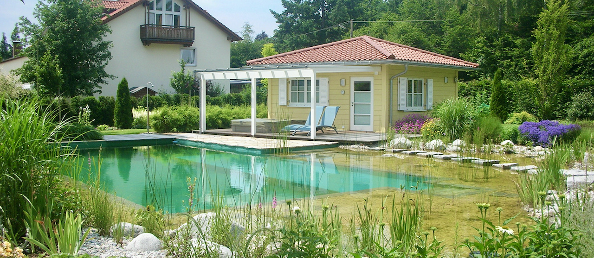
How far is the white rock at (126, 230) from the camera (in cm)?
446.9
